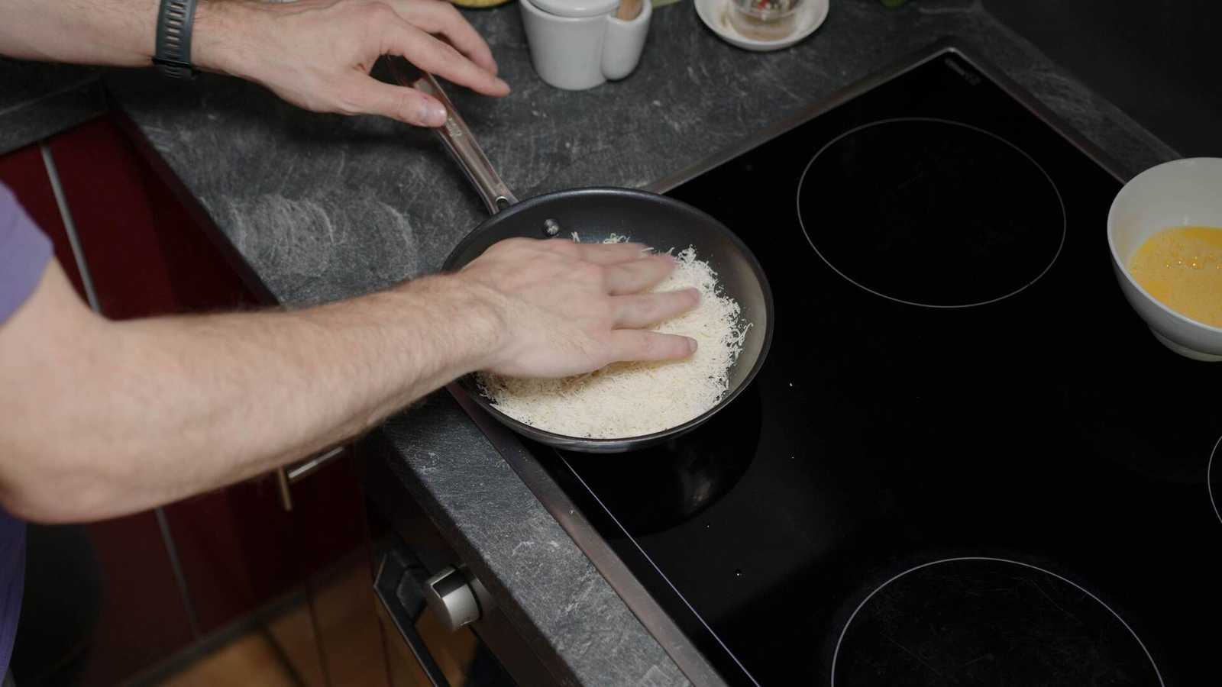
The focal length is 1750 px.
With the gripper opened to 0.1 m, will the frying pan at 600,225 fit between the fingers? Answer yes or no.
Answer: No
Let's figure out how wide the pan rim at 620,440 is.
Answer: 0.22 m
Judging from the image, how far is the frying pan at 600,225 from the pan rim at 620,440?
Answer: 0.22 m
